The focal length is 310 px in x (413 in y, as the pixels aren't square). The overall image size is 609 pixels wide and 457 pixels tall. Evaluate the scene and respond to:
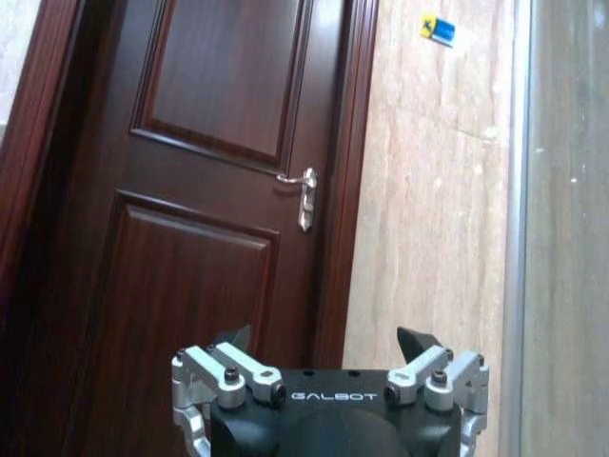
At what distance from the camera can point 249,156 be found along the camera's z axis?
2.912 feet

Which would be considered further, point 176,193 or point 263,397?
point 176,193

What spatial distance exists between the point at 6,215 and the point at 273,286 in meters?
0.587

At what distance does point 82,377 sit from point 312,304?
0.576 metres

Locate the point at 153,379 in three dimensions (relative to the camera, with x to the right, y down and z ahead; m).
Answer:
(-0.388, 0.279, 0.768)

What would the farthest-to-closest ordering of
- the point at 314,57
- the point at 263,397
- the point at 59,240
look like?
the point at 314,57 → the point at 59,240 → the point at 263,397

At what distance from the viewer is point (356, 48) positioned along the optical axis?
89.6 centimetres

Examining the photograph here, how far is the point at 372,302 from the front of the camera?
31.99 inches

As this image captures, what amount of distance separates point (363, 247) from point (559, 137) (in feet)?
2.308

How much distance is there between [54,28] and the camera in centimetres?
70.2

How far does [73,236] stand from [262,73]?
1.962 ft

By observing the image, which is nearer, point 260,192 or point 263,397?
point 263,397

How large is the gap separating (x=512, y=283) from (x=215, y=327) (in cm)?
83.3

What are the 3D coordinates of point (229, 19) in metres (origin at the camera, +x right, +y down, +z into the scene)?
(-0.237, -0.477, 0.927)

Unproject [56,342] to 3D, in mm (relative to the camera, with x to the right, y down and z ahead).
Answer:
(-598, 199, 727)

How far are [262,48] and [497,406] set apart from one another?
102.2 cm

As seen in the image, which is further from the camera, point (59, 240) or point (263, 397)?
point (59, 240)

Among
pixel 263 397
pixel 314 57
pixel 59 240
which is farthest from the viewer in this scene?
pixel 314 57

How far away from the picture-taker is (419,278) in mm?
848

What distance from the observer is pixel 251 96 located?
912 millimetres

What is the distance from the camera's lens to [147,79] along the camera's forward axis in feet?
2.776

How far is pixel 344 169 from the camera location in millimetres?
836

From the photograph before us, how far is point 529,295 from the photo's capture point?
33.67 inches
